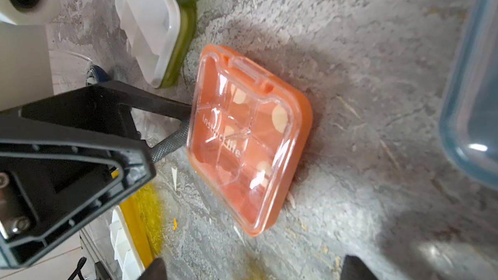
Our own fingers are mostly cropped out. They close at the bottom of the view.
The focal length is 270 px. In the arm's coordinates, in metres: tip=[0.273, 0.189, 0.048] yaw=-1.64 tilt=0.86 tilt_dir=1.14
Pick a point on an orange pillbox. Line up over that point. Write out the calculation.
Orange pillbox: at (246, 140)
Spot straight below the gripper: (324, 229)
Offset right in the picture ≈ -0.035 m
Offset up in the picture ≈ 0.034 m
Picture right, in the arm's axes = (cos(yaw), sin(yaw)) = (cos(-1.64), sin(-1.64)) = (-0.069, -0.998)
Picture up, in the arm's axes = (-sin(yaw), cos(yaw)) = (0.998, -0.069)
Move = offset right × picture right + offset up × picture up = -0.035 × (-0.069, -0.998) + 0.034 × (0.998, -0.069) = (0.036, 0.033) m
Target = tip + move = (0.273, 0.189) + (0.036, 0.033) = (0.309, 0.222) m
Distance to move = √(0.036² + 0.033²) = 0.049 m
Lined up before moving (within 0.02 m)? 0.049 ≥ 0.02, so no
